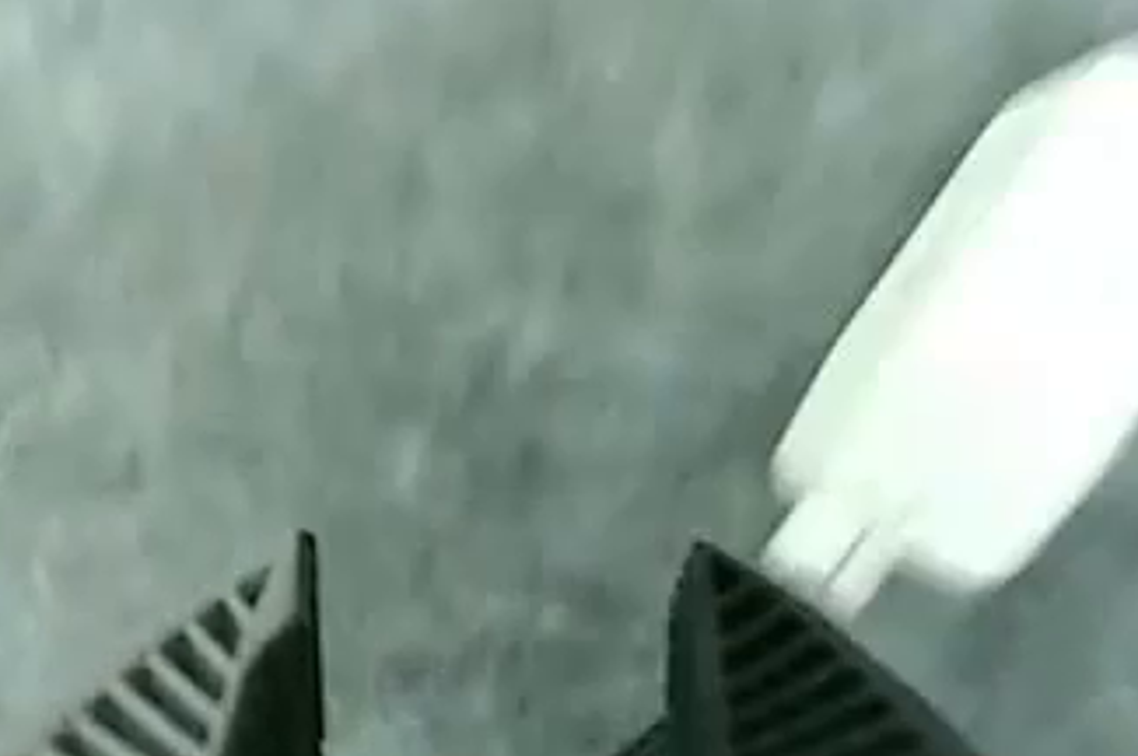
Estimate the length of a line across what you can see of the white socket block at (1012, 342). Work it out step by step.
Physical size: about 2.9 cm
Opposite edges: (894, 259), (1135, 428)
Size in the image = sqrt((1135 - 894)^2 + (428 - 259)^2) = 294 px
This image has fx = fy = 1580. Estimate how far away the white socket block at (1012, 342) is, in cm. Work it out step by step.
Distance from the camera = focal length * physical size / size in the image = 1580 * 2.9 / 294 = 15.6 cm
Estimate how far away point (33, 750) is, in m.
0.097
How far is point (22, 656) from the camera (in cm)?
16.2
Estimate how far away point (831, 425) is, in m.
0.153
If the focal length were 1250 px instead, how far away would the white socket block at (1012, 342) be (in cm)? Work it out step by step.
Distance from the camera = focal length * physical size / size in the image = 1250 * 2.9 / 294 = 12.3 cm
